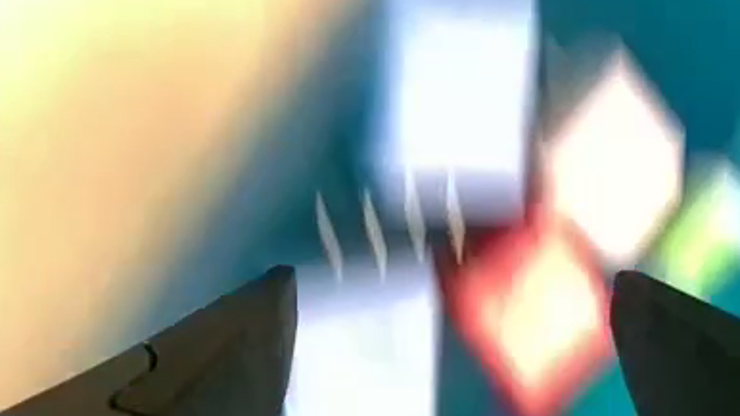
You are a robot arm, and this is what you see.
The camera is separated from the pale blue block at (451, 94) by 163 millimetres.
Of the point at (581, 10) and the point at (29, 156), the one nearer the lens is the point at (29, 156).
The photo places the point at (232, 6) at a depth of 169 millimetres.
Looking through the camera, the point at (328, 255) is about 195 millimetres away.
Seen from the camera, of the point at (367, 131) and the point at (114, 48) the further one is the point at (367, 131).
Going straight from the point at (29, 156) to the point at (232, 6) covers 65 millimetres.
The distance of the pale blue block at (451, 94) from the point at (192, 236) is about 84 millimetres.
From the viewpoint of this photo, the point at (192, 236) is 180 millimetres away.
